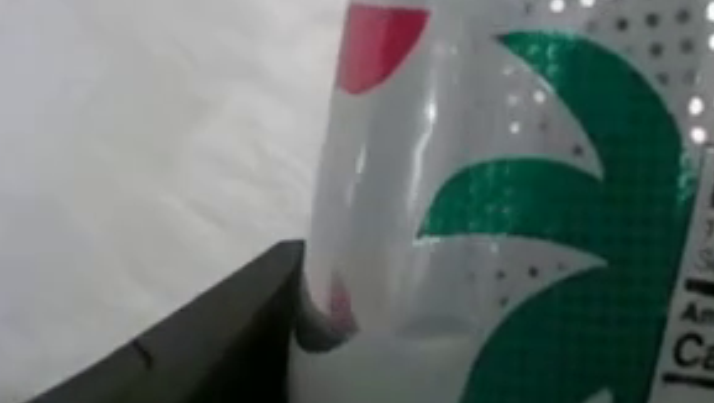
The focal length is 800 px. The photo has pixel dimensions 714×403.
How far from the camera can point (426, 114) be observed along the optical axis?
6.5 cm

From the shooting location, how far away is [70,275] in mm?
209

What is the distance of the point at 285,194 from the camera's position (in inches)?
7.73

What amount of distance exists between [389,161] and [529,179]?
0.013m

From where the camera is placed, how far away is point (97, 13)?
0.205 metres

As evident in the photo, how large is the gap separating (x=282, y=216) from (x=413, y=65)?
13.3 centimetres

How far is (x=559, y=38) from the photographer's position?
0.059 m

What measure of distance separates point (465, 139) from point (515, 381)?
20mm

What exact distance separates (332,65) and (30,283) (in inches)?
3.65

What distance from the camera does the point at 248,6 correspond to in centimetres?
19.6

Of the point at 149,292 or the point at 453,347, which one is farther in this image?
the point at 149,292

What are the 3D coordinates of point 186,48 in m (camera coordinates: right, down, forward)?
(-0.041, -0.038, 0.200)

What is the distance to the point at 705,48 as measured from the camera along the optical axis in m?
0.057

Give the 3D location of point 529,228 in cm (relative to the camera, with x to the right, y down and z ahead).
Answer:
(1.4, 0.2, 6.2)

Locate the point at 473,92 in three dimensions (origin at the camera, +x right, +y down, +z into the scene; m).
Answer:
(0.009, -0.009, 0.063)

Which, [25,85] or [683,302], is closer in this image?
[683,302]

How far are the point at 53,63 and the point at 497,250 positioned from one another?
172 millimetres

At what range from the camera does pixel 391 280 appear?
0.068 meters

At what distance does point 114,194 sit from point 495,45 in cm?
16.0

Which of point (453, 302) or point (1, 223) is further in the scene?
point (1, 223)

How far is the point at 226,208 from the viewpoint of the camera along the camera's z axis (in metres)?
0.200
